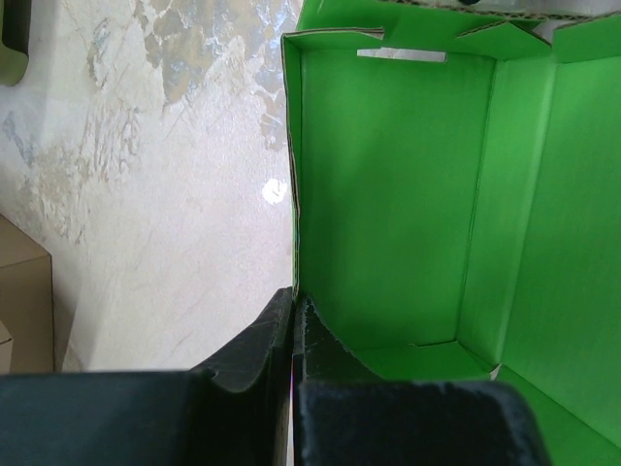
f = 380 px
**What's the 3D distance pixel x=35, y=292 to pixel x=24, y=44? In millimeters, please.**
About 225 mm

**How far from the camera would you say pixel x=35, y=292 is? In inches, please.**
About 14.5 in

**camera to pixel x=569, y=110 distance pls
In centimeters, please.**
About 12.1 cm

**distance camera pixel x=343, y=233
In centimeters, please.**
About 14.6 cm

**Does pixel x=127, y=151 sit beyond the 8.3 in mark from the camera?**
Yep

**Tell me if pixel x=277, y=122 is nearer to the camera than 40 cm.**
Yep

